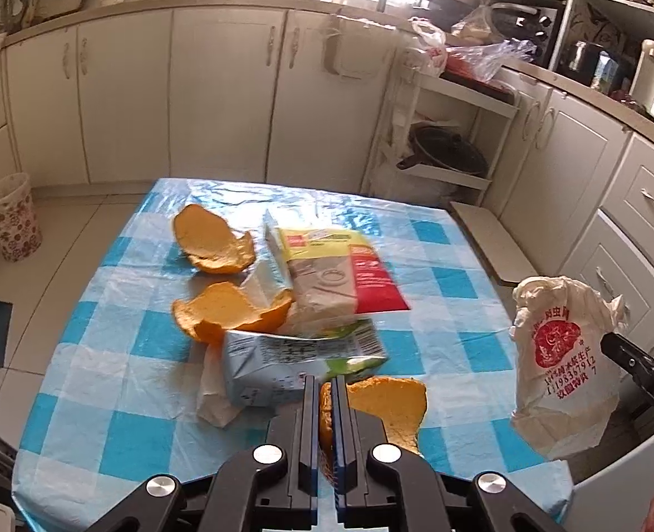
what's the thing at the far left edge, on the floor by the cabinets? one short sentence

It's a white bin with a reddish pattern.

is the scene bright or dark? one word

Bright

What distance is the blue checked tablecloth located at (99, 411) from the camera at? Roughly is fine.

0.21 m

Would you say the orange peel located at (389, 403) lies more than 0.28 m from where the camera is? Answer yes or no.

No

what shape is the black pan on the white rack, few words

round with a handle

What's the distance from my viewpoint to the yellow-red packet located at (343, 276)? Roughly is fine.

0.30 m

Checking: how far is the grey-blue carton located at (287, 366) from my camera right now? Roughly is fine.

0.24 m

